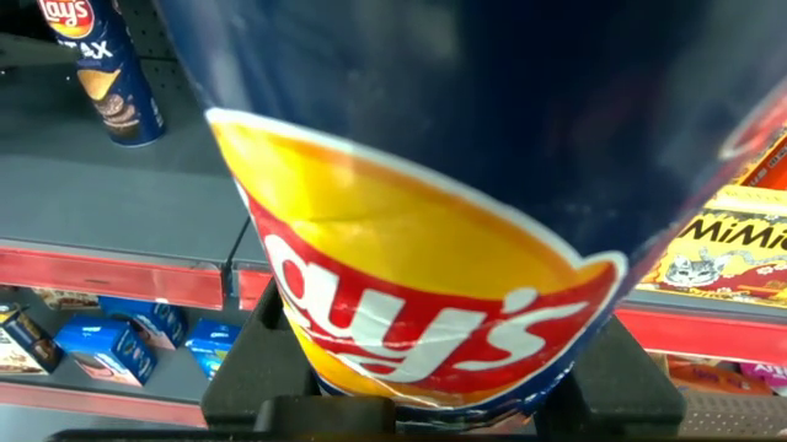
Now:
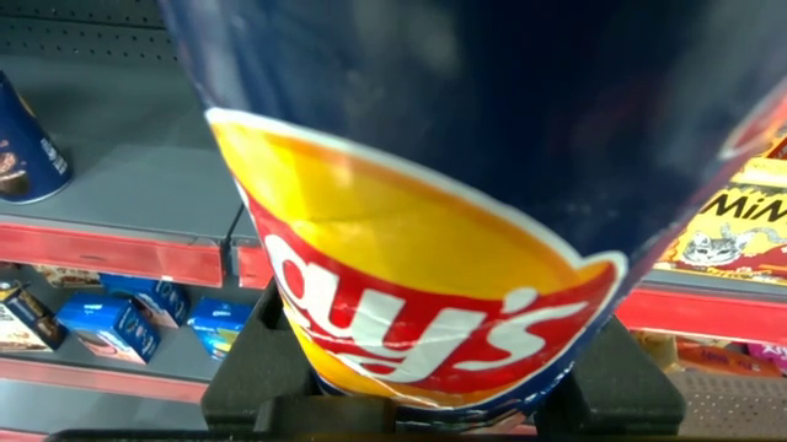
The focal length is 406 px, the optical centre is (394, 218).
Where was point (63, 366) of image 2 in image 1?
[59, 389]
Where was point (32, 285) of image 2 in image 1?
[31, 308]
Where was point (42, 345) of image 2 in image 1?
[38, 368]
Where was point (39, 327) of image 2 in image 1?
[36, 349]
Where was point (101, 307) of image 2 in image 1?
[99, 329]
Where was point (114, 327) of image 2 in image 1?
[112, 349]
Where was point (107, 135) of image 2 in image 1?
[112, 162]
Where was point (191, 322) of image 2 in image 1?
[188, 344]
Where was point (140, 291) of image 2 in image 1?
[139, 313]
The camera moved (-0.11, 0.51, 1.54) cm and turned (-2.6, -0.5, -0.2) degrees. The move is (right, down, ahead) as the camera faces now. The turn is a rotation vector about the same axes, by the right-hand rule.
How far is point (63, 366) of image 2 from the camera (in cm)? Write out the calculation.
Match in image 1: (59, 389)
Lens distortion: small
Without the rotation = (59, 389) rotated by (2.6, 0.5, 0.2) degrees = (70, 365)
Disparity in x = 70 − 63 = 7 px, too small to triangulate
Depth by eye ≈ 65.9 cm
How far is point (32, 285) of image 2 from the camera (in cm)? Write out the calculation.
Match in image 1: (31, 308)
Lens distortion: small
Without the rotation = (31, 308) rotated by (2.6, 0.5, 0.2) degrees = (40, 287)
Disparity in x = 40 − 32 = 8 px, too small to triangulate
Depth by eye ≈ 62.3 cm
